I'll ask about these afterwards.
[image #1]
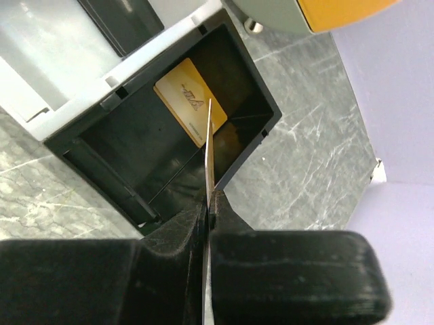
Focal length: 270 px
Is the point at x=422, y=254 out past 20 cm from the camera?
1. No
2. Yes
2
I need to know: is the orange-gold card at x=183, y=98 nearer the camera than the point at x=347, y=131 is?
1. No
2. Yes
2
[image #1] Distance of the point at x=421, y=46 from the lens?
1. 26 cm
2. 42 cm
2
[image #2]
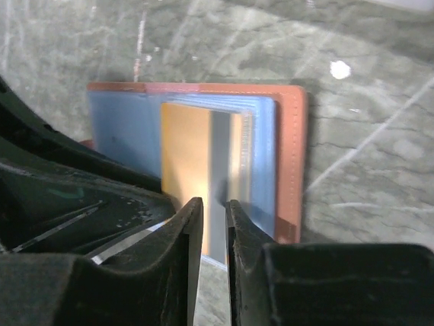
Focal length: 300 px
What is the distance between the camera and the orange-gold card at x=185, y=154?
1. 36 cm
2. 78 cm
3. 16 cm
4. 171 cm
3
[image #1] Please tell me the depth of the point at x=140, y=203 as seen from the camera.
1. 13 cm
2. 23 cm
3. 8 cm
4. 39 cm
2
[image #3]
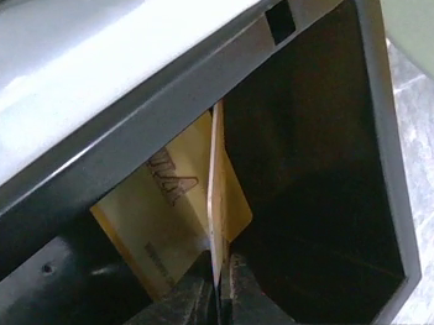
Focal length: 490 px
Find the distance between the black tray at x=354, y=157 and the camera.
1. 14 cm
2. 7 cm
1
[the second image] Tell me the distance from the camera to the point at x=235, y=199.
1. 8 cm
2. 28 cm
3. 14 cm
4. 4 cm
3
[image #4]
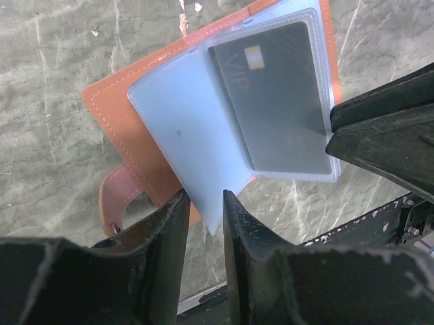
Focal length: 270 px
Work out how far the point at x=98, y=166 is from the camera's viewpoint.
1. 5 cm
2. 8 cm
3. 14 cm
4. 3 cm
3
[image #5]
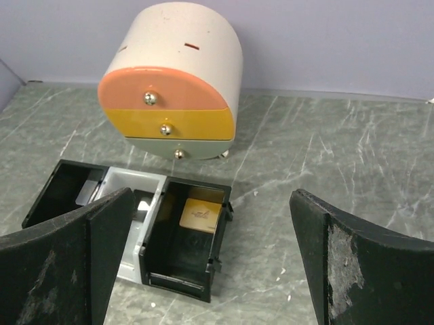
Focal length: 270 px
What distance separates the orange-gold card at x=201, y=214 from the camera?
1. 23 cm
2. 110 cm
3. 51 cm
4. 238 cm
3
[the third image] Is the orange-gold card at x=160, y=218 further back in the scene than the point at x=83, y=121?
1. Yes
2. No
1
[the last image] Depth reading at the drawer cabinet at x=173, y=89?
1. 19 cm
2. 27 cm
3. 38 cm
3
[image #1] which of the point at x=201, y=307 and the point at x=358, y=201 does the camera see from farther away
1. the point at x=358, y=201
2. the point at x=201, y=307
1
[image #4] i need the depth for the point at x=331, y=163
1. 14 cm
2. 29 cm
1
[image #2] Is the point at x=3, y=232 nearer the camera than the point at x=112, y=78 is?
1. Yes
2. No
1
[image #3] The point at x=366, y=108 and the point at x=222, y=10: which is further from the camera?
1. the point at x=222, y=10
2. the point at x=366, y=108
2
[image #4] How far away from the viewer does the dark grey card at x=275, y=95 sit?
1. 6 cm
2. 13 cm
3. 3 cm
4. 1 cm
2
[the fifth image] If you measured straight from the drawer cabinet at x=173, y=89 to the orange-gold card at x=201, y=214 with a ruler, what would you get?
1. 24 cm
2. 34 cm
1
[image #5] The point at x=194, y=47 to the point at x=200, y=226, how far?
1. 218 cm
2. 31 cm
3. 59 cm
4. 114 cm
2
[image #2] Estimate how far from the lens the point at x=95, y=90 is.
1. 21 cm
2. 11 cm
1
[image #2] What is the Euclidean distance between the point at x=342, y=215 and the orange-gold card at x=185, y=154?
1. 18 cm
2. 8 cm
2
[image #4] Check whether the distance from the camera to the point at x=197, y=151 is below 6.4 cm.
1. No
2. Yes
1
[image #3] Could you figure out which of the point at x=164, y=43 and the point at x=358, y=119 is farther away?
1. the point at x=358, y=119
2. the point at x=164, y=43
1
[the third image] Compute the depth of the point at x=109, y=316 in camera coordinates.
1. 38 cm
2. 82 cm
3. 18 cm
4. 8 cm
3
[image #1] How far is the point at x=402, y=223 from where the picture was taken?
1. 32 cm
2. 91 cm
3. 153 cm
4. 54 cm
4
